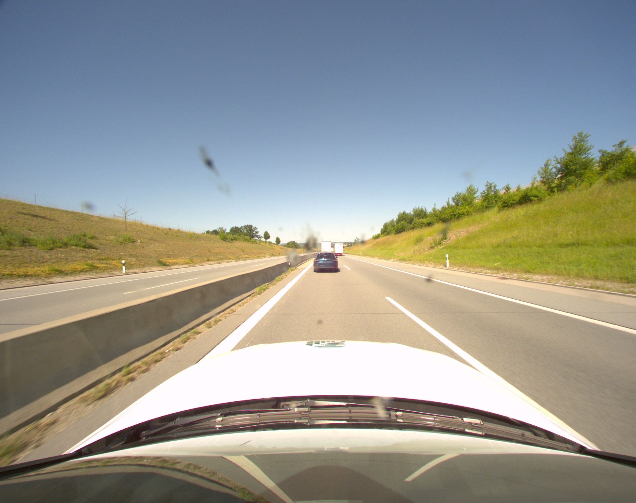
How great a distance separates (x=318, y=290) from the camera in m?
9.11

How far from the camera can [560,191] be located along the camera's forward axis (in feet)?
79.6

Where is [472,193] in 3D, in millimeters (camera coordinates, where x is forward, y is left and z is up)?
(39849, -25185, 9301)

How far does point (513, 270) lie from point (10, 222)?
127ft

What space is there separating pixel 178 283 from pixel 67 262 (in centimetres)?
1296

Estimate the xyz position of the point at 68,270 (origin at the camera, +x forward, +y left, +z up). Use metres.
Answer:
(17.21, 18.37, -1.46)

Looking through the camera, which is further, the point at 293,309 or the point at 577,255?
the point at 577,255

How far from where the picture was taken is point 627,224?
1172 cm

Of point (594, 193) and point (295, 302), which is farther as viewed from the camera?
point (594, 193)

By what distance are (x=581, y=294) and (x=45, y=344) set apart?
42.1 feet

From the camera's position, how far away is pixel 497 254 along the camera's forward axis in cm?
1772

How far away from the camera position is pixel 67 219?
27.4m

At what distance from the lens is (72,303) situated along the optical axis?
824 centimetres

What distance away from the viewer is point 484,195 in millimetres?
36564

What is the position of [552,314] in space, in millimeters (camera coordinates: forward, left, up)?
(5476, -5301, -1462)

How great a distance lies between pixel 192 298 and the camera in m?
5.13

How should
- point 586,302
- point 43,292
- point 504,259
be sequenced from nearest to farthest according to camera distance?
point 586,302
point 43,292
point 504,259

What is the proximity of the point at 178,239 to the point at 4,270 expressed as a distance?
2922 centimetres

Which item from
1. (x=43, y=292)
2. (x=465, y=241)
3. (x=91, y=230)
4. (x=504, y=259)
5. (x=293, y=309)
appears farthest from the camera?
(x=91, y=230)

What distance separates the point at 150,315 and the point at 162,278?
46.5 ft

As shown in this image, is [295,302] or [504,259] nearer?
[295,302]

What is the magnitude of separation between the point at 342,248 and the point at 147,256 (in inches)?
2122

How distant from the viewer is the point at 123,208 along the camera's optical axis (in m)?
31.0
